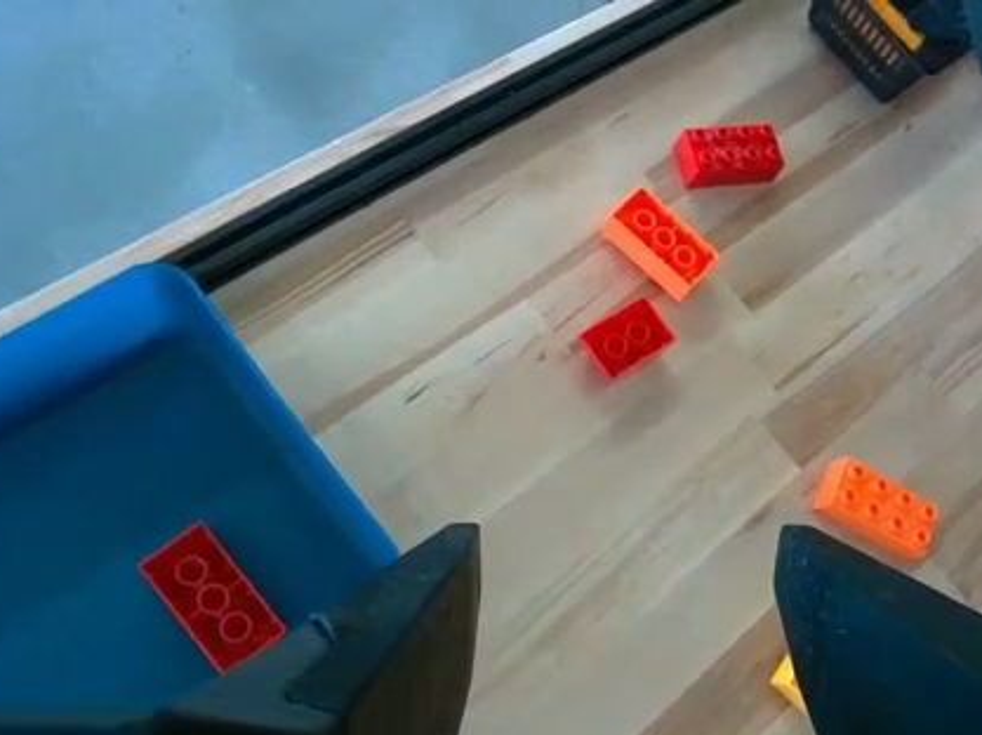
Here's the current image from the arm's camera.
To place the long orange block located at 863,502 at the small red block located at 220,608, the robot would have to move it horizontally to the left in the image.
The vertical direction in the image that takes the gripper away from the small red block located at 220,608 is up.
